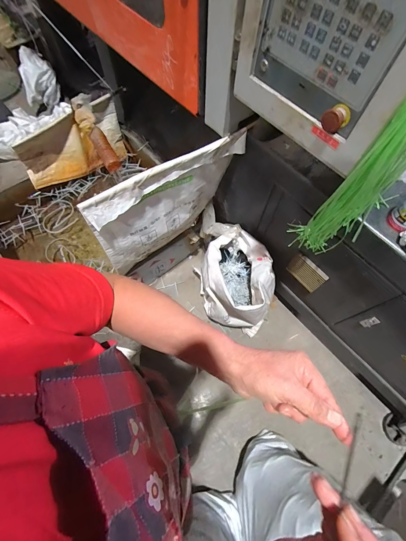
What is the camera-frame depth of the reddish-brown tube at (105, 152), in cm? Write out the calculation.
Edges: (91, 130), (117, 170)
Actual span across the line of sight ~ 18.8 cm
Span in pixels = sqrt((117 - 91)**2 + (170 - 130)**2) = 48 px
Focal length ~ 260 px
Depth = focal length * actual span / span in pixels = 260 * 18.8 / 48 = 101.8 cm
